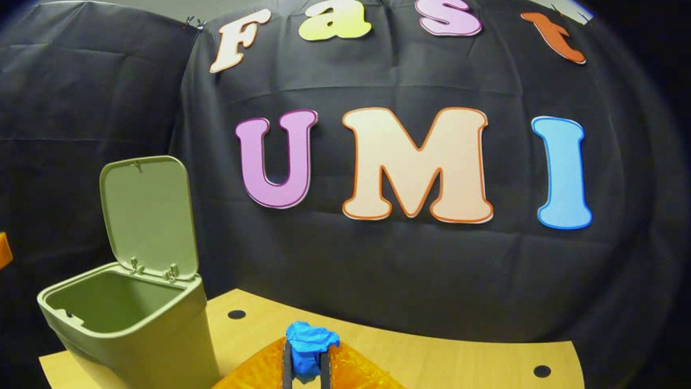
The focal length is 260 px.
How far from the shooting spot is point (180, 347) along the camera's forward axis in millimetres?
212

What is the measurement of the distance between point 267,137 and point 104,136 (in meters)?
0.546

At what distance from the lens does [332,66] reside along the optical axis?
64.5 centimetres

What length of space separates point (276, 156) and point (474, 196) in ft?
1.691

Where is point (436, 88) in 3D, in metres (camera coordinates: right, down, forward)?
(0.223, -0.293, 0.563)

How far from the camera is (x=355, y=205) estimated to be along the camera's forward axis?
0.640 meters

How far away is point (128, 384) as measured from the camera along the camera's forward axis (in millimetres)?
124

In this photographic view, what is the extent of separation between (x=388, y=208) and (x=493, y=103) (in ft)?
1.281

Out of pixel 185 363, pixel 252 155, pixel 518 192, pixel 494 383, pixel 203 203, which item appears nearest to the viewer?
pixel 185 363

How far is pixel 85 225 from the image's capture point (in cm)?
50.9

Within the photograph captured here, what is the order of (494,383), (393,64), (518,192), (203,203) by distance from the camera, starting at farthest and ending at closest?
(203,203) → (393,64) → (518,192) → (494,383)

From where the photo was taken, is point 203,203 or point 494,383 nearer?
point 494,383

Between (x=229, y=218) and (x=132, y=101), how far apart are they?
60.6 centimetres

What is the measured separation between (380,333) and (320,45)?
90.0cm

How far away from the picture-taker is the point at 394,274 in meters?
0.610

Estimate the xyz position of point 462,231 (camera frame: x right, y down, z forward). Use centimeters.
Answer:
(26.5, 8.1, 55.0)

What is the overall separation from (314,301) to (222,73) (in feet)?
2.969

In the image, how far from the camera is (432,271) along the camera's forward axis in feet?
1.886

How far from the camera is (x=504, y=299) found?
19.97 inches

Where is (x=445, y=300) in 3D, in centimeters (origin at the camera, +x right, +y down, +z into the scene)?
(25.4, 27.4, 56.3)

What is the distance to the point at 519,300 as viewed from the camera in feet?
1.616

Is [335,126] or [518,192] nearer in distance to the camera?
[518,192]

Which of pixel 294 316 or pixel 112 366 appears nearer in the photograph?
pixel 112 366
